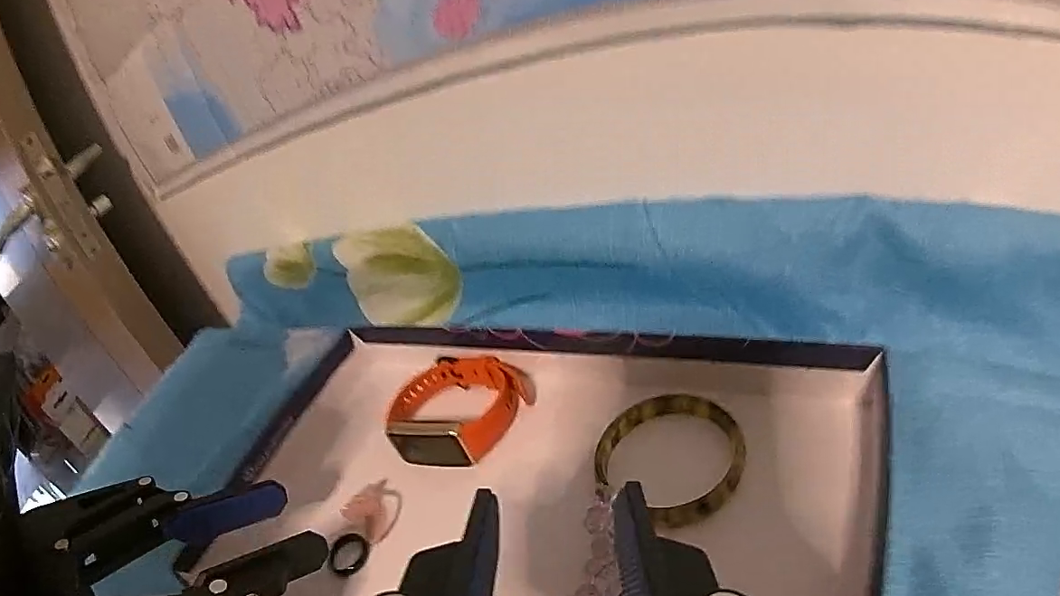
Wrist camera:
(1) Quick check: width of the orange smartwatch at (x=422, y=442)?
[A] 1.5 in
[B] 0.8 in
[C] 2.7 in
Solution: [C]
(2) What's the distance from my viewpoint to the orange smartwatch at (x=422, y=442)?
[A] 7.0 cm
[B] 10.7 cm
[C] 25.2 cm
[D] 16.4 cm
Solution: [C]
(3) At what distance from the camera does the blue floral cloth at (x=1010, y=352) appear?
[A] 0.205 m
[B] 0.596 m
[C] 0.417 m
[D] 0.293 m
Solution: [A]
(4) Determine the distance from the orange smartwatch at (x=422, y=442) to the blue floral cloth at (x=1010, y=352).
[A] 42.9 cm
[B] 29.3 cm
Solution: [B]
